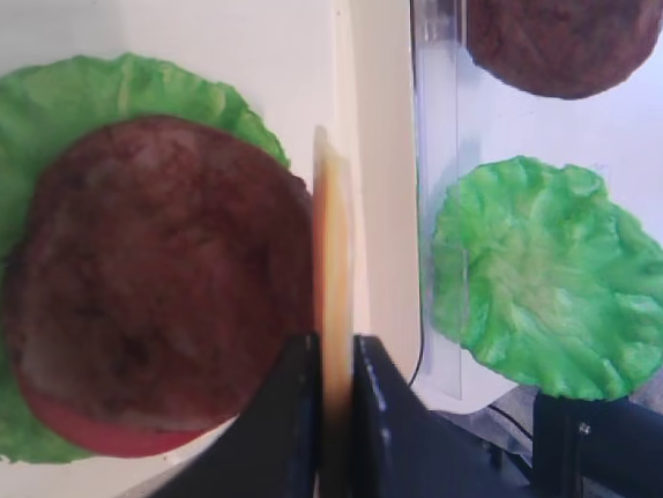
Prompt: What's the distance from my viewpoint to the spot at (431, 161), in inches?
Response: 10.1

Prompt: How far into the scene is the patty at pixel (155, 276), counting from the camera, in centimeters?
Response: 15.2

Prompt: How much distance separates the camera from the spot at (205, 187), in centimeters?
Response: 15.5

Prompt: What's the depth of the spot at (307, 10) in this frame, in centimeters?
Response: 20.9

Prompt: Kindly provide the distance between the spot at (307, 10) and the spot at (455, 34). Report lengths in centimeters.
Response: 7.9

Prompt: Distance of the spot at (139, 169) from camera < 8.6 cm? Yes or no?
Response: no

